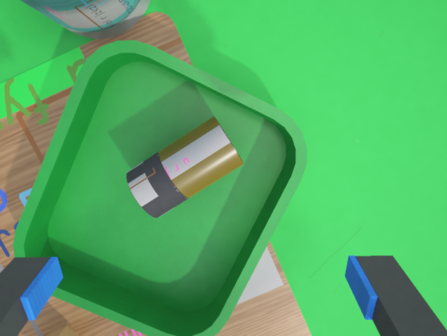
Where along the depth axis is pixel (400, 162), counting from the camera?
20.7 centimeters

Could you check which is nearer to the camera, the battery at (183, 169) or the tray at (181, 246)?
The battery

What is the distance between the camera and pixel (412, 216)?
21.3 centimeters

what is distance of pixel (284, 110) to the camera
20.1 centimeters

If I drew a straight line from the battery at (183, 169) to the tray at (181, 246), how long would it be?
6.7 centimeters

